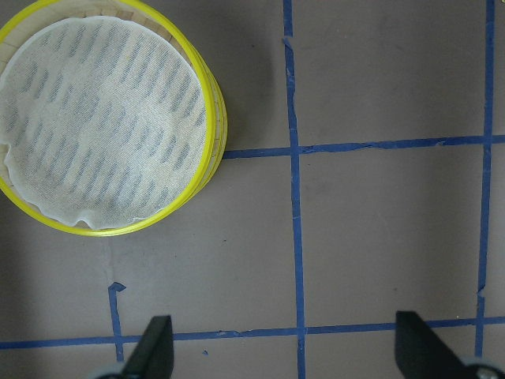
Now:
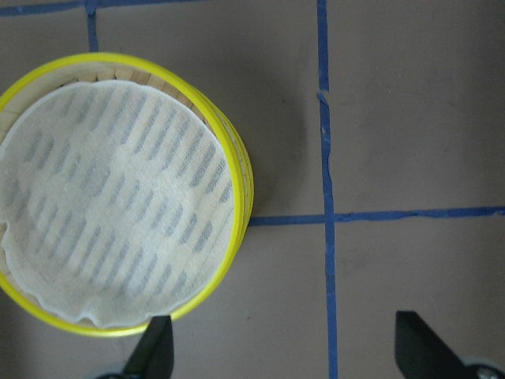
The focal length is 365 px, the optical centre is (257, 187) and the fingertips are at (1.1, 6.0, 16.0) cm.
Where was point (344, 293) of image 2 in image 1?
[308, 216]
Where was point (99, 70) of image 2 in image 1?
[87, 9]
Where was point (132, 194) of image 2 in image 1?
[119, 119]
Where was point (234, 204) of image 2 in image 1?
[207, 126]
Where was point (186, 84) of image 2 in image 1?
[165, 18]
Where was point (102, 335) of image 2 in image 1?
[96, 234]
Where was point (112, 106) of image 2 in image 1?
[99, 41]
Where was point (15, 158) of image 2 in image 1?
[14, 88]
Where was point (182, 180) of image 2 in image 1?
[162, 106]
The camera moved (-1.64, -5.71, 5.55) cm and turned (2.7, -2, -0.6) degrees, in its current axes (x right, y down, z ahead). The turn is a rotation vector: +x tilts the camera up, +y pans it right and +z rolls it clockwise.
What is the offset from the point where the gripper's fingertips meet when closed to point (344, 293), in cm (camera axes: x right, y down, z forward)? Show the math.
In image 1: (308, 216)
Lens distortion: small
Without the rotation = (308, 216) rotated by (-2.7, 2, 0.6) degrees = (321, 234)
Shift in y = 234 - 293 = -59 px
Pixels from centre = 234 - 187 = 47 px
Depth = (focal length × move down - pixels from centre × move ahead) / shift = (365 × (-5.71) - 47 × 5.55) / (-59) = (-2084.15 - 260.85) / (-59) = -2345 / (-59) = 39.7 cm
Right of the camera = (x - centre x) × depth / focal length = (344 - 257) × 39.7 / 365 = 9.5 cm
Down from the camera = (y - centre y) × depth / focal length = (293 - 187) × 39.7 / 365 = 11.5 cm
From the fingertips = (right, down, depth) - fingertips = (9.5, 11.5, 39.7) - (1.1, 6.0, 16.0) = (8.4, 5.5, 23.7) cm
Between the fingers? no
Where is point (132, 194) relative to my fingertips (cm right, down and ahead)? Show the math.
In image 1: (119, 119)
Lens distortion: small
Without the rotation = (119, 119) rotated by (-2.7, 2, 0.6) degrees = (135, 136)
Shift in y = 136 - 194 = -58 px
Pixels from centre = 136 - 187 = -51 px
Depth = (focal length × move down - pixels from centre × move ahead) / shift = (365 × (-5.71) - (-51) × 5.55) / (-58) = (-2084.15 - (-283.05)) / (-58) = -1801.1 / (-58) = 31.1 cm
Right of the camera = (x - centre x) × depth / focal length = (132 - 257) × 31.1 / 365 = -10.7 cm
Down from the camera = (y - centre y) × depth / focal length = (194 - 187) × 31.1 / 365 = 0.6 cm
From the fingertips = (right, down, depth) - fingertips = (-10.7, 0.6, 31.1) - (1.1, 6.0, 16.0) = (-11.8, -5.4, 15.1) cm
Between the fingers? no
